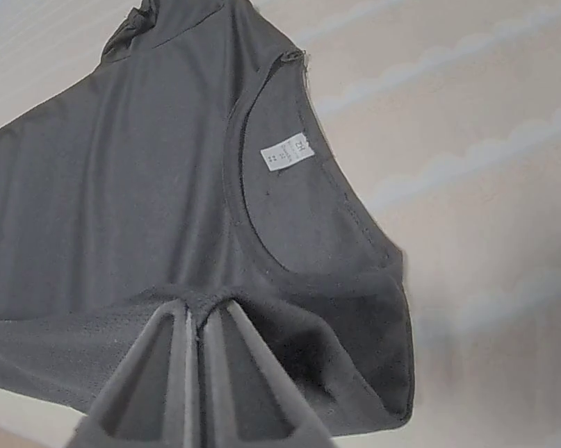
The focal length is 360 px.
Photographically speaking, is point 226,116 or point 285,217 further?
point 226,116

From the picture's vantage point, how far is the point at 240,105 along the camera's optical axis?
0.266m

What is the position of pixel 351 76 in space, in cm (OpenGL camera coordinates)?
(5.4, 10.1, -24.7)

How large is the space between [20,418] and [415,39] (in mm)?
423

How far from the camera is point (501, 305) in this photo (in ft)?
0.571

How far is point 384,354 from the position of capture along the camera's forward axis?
0.560 feet

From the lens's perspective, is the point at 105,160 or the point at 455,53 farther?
the point at 105,160

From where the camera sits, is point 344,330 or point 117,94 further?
point 117,94

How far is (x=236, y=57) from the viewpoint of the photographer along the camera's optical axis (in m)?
0.284

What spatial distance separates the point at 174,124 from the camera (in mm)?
287

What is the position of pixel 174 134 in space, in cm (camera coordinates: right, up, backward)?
(-8.6, 7.2, -28.2)

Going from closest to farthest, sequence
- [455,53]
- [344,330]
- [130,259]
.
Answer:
[344,330], [455,53], [130,259]

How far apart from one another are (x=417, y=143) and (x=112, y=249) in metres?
0.228

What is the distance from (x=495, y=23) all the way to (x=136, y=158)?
298mm

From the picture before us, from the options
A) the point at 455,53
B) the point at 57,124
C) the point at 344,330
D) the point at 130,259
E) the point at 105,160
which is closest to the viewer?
the point at 344,330

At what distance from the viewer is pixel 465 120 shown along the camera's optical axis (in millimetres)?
208

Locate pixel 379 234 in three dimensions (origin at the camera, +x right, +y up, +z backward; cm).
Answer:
(5.4, -0.7, -20.5)

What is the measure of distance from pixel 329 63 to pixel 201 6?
0.177 metres

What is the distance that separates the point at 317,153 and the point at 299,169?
1.5cm

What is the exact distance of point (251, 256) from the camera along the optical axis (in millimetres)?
227

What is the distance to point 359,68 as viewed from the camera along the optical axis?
0.246 metres

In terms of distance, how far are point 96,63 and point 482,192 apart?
42.5cm

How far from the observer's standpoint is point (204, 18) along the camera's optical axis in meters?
0.320
